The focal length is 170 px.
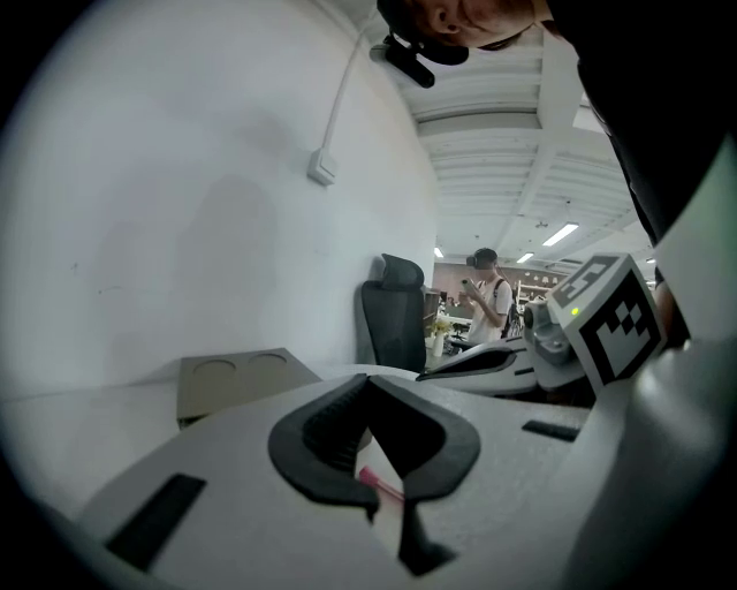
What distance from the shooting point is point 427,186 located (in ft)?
5.639

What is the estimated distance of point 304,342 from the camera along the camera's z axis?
52.8 centimetres

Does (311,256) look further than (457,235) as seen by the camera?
No

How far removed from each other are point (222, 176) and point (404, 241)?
3.653ft

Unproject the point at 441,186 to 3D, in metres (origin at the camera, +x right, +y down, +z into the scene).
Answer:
(1.222, -1.779, 2.471)

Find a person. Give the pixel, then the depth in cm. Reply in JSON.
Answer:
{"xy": [489, 294], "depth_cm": 130.0}

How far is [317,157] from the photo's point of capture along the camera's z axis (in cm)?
42.3

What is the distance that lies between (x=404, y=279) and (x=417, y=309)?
0.227 meters

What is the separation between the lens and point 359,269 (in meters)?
0.751

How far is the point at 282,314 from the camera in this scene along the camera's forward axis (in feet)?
1.479

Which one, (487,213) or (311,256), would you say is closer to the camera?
(311,256)

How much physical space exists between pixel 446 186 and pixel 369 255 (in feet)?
8.588

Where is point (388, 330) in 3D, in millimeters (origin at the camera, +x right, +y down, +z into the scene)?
(100, 171, 804)

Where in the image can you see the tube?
[379,483]

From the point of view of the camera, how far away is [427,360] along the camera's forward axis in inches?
51.51

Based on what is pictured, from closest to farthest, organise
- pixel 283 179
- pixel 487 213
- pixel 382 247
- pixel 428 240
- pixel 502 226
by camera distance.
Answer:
pixel 283 179
pixel 382 247
pixel 428 240
pixel 487 213
pixel 502 226

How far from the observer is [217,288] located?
0.297 meters

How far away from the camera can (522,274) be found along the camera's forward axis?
17.109 feet

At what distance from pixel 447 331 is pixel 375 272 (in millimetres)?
974
